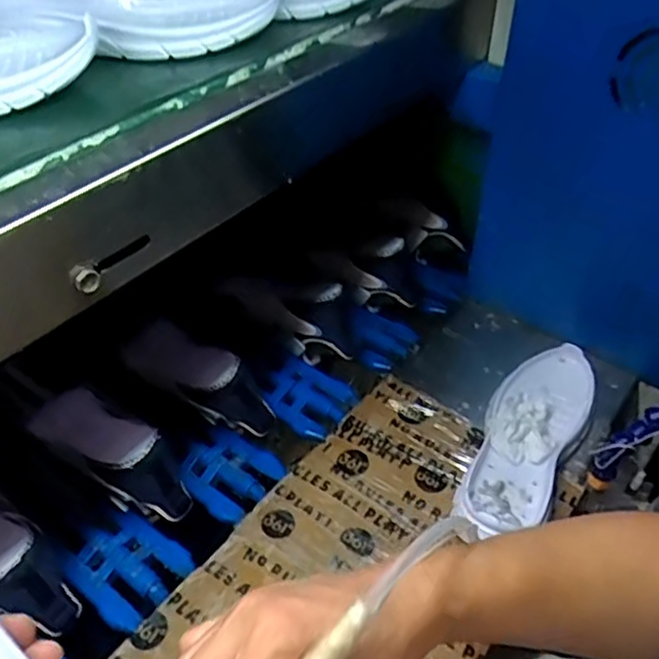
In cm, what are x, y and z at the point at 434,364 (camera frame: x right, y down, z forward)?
(13.2, 4.4, 80.0)

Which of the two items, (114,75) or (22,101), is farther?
(114,75)

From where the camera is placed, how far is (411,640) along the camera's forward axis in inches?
11.62

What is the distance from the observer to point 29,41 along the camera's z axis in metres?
0.505

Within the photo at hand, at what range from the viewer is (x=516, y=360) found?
31.89 inches

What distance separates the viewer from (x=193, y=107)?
0.463m

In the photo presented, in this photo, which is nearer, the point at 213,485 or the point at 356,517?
the point at 356,517

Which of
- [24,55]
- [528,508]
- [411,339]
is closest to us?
[24,55]

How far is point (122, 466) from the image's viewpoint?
0.616 m

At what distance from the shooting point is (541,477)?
65.0cm

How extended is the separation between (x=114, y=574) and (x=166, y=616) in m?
0.095

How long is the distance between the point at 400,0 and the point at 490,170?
10.92 inches

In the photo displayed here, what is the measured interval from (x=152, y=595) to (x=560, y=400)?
1.585 ft

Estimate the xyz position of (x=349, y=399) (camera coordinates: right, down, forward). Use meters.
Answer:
(0.025, 0.088, 0.804)

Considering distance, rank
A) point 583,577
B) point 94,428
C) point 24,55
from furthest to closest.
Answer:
point 94,428 > point 24,55 > point 583,577

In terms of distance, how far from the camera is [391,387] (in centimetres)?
76.8

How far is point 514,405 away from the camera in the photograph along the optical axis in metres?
0.710

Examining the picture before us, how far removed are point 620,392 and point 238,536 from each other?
1.572 feet

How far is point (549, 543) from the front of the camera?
13.76 inches

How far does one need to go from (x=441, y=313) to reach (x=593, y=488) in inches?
13.26

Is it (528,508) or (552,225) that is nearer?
(528,508)

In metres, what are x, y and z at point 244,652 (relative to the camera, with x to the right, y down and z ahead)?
(-0.036, 0.135, 0.267)

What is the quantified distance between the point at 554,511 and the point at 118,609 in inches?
17.30
